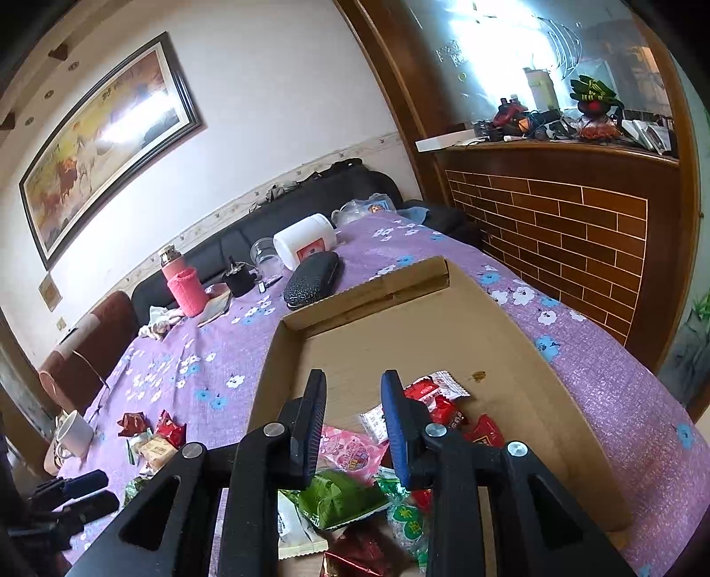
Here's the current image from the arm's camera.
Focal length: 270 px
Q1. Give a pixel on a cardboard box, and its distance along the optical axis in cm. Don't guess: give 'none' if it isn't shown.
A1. column 399, row 284, 30.3cm

